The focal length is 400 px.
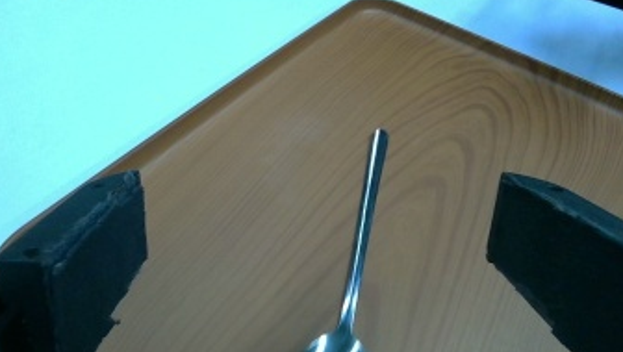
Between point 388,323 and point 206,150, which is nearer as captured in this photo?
point 388,323

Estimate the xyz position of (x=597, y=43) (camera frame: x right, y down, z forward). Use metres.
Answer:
(0.278, -0.130, 0.408)

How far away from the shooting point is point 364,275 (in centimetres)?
20.5

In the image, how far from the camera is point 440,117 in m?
0.294

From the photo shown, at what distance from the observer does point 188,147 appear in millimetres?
240

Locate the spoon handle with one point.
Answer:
(364, 212)

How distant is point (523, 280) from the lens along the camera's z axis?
3.50 inches

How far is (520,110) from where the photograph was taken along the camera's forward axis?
1.030 feet

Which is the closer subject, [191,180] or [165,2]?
[191,180]

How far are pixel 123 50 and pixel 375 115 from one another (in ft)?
0.649

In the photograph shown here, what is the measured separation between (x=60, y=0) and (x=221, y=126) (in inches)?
8.33

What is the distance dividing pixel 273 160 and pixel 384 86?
0.118 m

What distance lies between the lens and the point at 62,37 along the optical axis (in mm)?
296

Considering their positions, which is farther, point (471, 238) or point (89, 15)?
point (89, 15)

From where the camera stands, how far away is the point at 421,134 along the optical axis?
0.916 ft

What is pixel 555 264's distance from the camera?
0.266 ft

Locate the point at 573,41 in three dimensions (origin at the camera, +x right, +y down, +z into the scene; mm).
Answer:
(253, -131, 403)

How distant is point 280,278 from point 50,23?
11.16 inches
